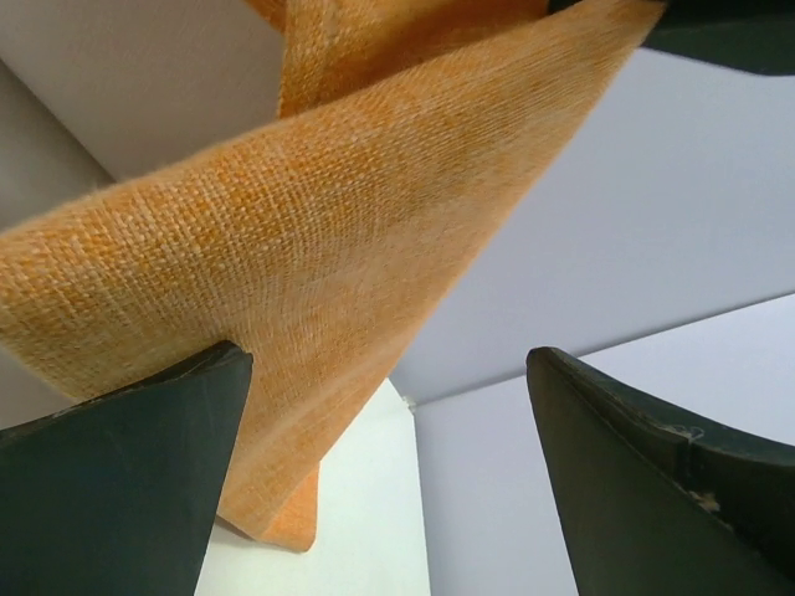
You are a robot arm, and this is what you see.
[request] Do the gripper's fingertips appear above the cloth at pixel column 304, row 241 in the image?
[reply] no
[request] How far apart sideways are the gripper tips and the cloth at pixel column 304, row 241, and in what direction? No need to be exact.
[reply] left by 2 cm
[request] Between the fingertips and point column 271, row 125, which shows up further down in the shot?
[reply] the fingertips
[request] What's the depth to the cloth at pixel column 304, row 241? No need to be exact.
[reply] 11 cm
